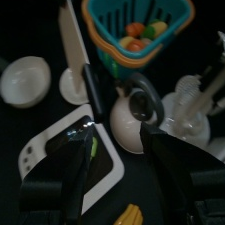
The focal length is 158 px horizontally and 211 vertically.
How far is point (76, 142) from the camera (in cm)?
10.9
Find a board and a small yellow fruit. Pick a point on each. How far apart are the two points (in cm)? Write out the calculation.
Board: pixel (38, 144), depth ≈ 33.4 cm
Small yellow fruit: pixel (128, 223), depth ≈ 28.9 cm
Offset across the image ≈ 21.3 cm
Depth offset = 33.4 - 28.9 = 4.5 cm
Total distance = sqrt(offset across the image^2 + depth offset^2) = sqrt(21.3^2 + 4.5^2) = 21.8 cm
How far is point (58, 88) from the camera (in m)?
0.435
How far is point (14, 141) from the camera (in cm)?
36.4
